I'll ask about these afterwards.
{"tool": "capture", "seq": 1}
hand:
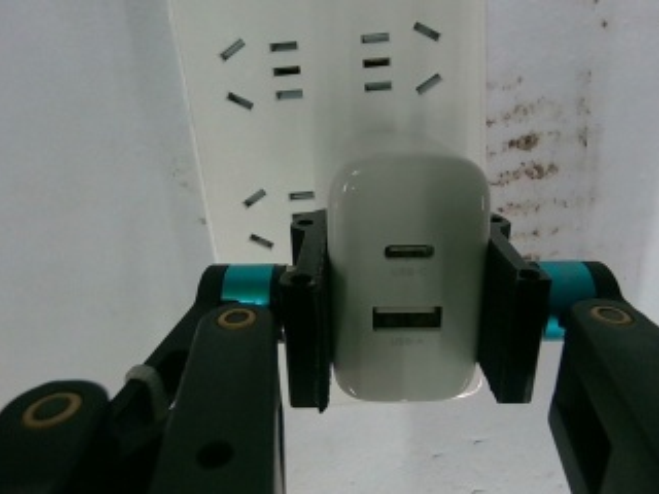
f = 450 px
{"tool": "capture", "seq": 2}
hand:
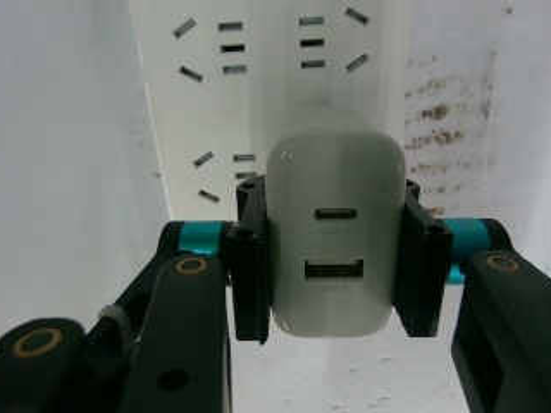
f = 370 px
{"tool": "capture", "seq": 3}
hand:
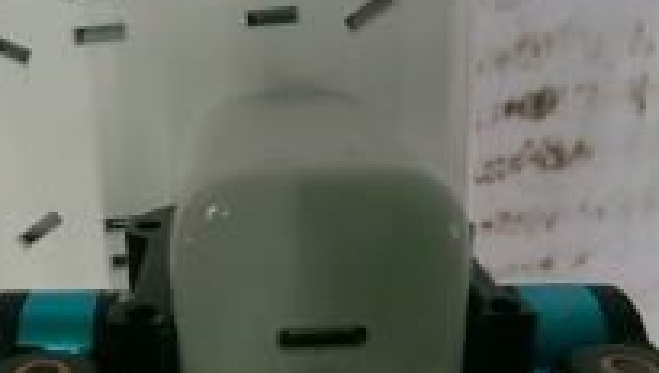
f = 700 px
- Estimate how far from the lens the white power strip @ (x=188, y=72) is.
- About 10.3 cm.
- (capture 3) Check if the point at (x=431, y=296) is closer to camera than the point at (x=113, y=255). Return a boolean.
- True
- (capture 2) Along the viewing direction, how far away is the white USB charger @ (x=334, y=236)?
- About 9.3 cm.
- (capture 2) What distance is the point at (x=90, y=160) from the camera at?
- About 16.0 cm.
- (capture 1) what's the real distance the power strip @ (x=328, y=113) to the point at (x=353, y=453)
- About 14.8 cm.
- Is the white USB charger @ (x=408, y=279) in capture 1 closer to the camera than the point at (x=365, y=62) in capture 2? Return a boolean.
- True
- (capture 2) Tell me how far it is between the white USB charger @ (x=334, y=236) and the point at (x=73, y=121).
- About 12.3 cm.
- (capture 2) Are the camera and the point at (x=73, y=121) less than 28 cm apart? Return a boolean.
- True
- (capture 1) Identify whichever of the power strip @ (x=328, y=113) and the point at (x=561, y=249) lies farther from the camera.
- The point at (x=561, y=249).
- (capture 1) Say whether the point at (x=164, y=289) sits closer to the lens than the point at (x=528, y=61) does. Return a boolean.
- False
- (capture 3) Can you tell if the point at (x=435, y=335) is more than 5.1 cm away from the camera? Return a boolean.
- True
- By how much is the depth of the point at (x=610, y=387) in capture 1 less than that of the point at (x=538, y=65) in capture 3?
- 8.4 cm.
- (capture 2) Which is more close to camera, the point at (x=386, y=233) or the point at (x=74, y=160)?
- The point at (x=386, y=233).
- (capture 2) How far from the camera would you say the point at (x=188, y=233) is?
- About 9.0 cm.
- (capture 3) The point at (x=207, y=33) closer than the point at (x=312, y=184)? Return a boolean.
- False
